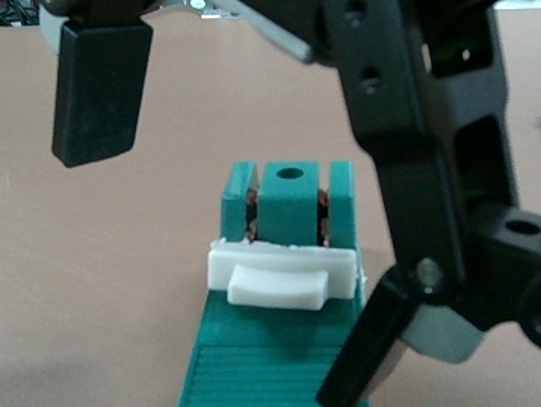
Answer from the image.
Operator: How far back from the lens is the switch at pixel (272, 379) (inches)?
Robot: Close to 5.2 in.
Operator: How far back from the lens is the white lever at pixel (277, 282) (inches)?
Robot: Close to 5.5 in.
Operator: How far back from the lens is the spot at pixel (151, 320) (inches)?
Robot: Close to 8.0 in.
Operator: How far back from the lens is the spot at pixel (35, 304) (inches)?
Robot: Close to 8.4 in.
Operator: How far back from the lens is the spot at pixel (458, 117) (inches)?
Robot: Close to 3.8 in.
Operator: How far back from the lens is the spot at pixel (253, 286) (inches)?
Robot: Close to 5.4 in.
